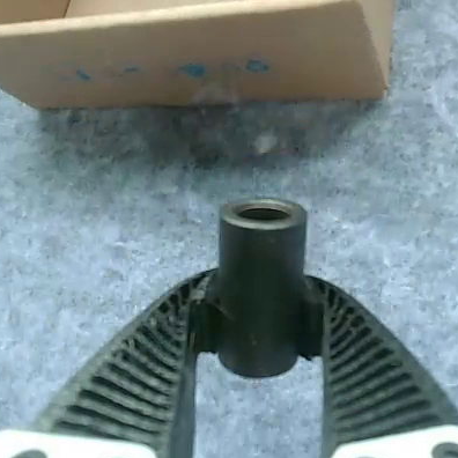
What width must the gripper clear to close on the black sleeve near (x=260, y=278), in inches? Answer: 0.8 in
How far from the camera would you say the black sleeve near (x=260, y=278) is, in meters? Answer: 0.103 m
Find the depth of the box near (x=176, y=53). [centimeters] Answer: 16.3 cm
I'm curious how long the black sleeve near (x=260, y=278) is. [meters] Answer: 0.037 m
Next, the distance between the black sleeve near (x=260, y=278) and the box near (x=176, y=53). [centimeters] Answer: 8.9 cm
